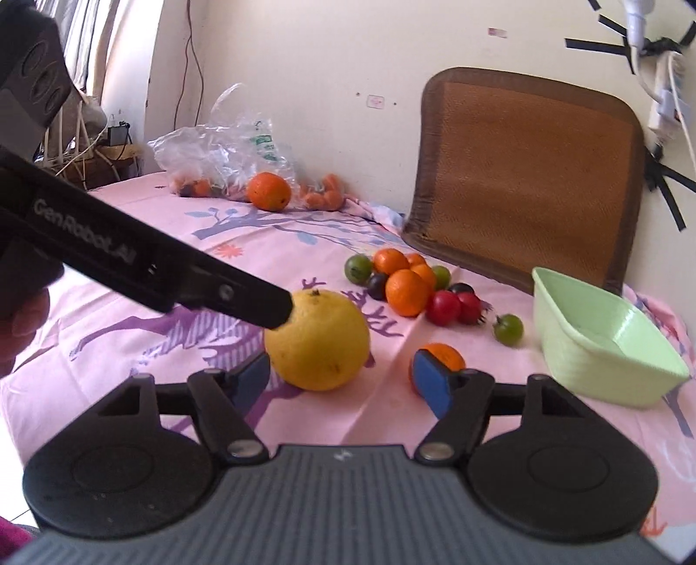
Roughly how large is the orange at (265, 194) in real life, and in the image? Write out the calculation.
Actual size ~ 6.2 cm
Endpoints: (255, 205), (282, 178)
Size in the image = sqrt((282 - 255)**2 + (205 - 178)**2) = 38 px
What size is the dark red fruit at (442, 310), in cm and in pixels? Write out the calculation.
Actual size ~ 3.1 cm
Endpoints: (437, 325), (450, 292)
Size in the image = sqrt((450 - 437)**2 + (325 - 292)**2) = 35 px
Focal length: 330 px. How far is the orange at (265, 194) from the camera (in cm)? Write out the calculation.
Depth = focal length * actual size / size in the image = 330 * 6.2 / 38 = 53.8 cm
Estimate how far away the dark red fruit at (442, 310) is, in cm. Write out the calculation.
Depth = focal length * actual size / size in the image = 330 * 3.1 / 35 = 29.2 cm
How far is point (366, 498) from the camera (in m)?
0.042
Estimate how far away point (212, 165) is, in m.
0.551
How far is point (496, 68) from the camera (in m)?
0.404
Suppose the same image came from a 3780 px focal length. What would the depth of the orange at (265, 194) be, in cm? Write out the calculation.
Depth = focal length * actual size / size in the image = 3780 * 6.2 / 38 = 616.7 cm
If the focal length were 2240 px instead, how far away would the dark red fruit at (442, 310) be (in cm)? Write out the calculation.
Depth = focal length * actual size / size in the image = 2240 * 3.1 / 35 = 198.4 cm
